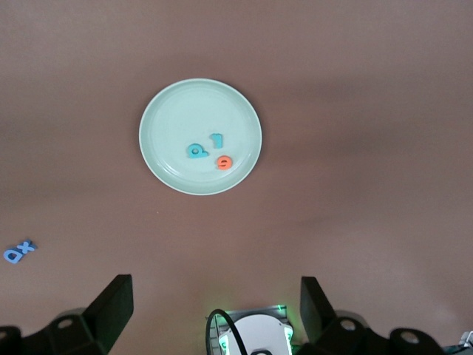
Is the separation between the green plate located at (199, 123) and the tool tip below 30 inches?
Yes.
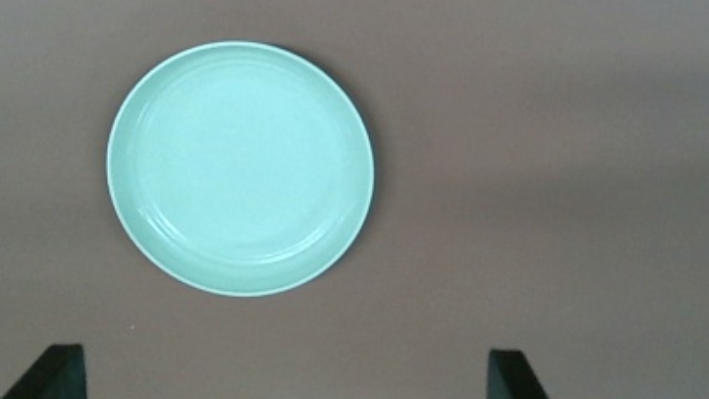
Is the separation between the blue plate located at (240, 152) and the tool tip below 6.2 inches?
No.
